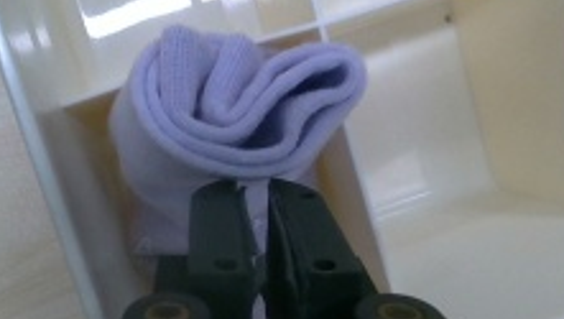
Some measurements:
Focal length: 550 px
Query: Looking at this photo, is pixel [498, 139] or pixel [159, 233] farther from where the picture was taken?
Result: Pixel [498, 139].
Query: Pixel [340, 162] is how far from pixel [177, 31]?
Result: 52 millimeters.
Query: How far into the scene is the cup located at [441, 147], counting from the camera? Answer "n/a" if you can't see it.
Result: n/a
Query: Can you tell how far the rolled lilac sock located at [241, 121] is from the camera? Answer "n/a" if you can't see it.
Result: 82 millimeters.
